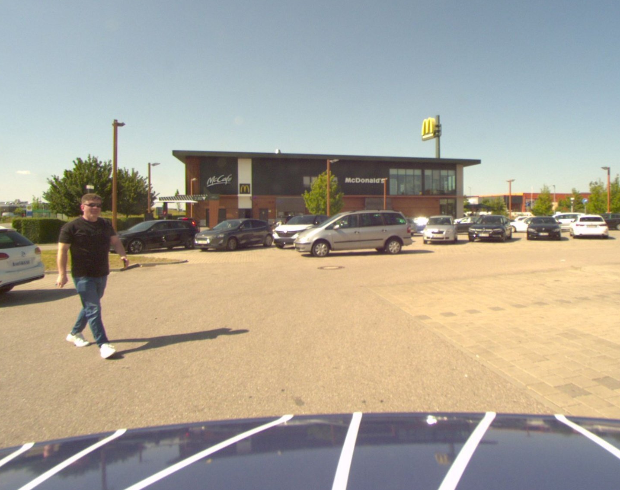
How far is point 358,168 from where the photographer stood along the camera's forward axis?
5228 cm

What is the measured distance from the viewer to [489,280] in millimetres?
8577

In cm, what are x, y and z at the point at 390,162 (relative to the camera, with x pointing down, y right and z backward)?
(-1146, 1152, -5328)

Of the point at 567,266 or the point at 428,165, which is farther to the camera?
the point at 428,165

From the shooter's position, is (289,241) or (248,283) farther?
(289,241)

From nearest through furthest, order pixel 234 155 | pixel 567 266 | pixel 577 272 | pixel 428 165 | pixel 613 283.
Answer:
1. pixel 613 283
2. pixel 577 272
3. pixel 567 266
4. pixel 234 155
5. pixel 428 165

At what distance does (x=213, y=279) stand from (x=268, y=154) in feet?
133

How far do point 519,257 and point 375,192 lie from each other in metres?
40.4

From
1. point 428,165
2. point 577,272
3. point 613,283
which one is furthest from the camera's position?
point 428,165

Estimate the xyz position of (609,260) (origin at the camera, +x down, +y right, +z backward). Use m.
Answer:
(0.52, 9.52, -11.41)

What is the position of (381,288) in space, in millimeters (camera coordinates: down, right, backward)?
(914, 1577, -8270)

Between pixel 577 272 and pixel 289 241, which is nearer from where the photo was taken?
pixel 577 272

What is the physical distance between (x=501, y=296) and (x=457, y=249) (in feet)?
37.0

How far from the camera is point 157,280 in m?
11.1

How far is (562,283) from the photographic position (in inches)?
304

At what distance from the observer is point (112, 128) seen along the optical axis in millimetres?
19002

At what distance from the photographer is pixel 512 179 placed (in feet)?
152

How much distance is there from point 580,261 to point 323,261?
8.46m

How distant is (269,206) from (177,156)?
12406mm

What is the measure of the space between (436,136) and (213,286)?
229ft

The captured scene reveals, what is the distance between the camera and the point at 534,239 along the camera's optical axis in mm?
22100

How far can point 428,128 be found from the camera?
72801mm

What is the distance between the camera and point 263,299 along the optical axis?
25.7ft
